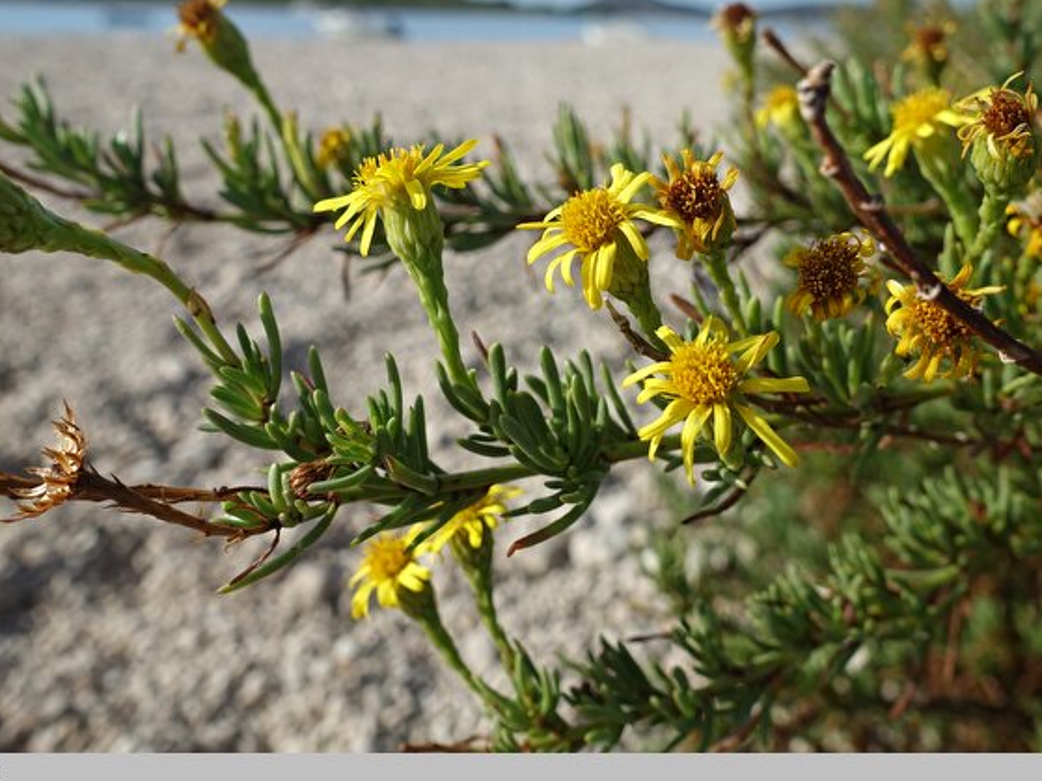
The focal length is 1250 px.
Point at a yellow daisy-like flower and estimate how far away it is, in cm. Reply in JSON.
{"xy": [712, 390], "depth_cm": 16.4}
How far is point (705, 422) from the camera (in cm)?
16.3
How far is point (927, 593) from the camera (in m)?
0.240
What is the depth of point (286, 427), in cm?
16.0
